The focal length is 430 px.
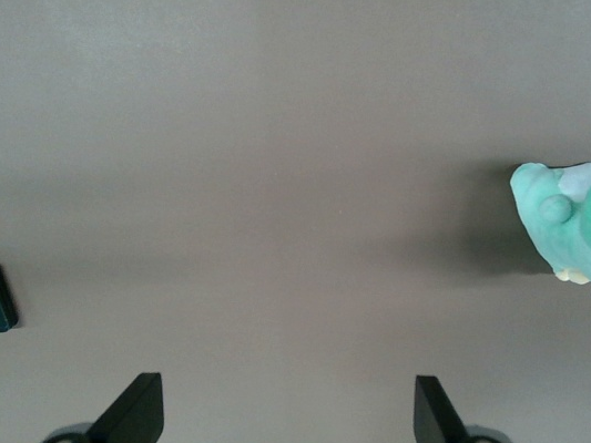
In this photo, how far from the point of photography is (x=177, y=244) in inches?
19.15

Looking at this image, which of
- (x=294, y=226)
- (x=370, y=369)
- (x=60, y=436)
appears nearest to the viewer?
(x=60, y=436)

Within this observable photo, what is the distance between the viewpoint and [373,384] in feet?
1.740

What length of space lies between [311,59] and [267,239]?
0.633ft

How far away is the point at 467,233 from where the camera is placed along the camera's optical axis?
0.460m

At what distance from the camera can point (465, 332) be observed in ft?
1.638

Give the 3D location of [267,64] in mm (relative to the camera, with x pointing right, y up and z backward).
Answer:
(-26, 152, -420)

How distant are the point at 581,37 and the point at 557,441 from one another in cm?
50.0

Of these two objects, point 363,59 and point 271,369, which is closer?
point 363,59

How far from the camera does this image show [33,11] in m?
0.420

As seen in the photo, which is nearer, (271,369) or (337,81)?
(337,81)

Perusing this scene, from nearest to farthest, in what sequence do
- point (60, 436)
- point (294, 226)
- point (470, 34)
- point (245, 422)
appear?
point (60, 436), point (470, 34), point (294, 226), point (245, 422)

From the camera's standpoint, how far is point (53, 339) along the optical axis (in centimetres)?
53.7

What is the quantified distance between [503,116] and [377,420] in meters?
0.401

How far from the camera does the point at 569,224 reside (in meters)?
0.351

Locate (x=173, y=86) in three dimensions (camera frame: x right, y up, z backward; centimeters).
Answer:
(-12.0, 13.3, -43.3)

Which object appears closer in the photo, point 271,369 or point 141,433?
point 141,433

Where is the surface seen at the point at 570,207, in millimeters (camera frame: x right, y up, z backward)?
(233, 12, -348)

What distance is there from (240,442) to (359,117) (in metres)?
0.448

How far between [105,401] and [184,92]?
0.407 metres

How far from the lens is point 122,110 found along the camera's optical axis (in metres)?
0.444

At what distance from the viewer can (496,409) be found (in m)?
0.532

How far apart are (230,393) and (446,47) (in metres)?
0.471
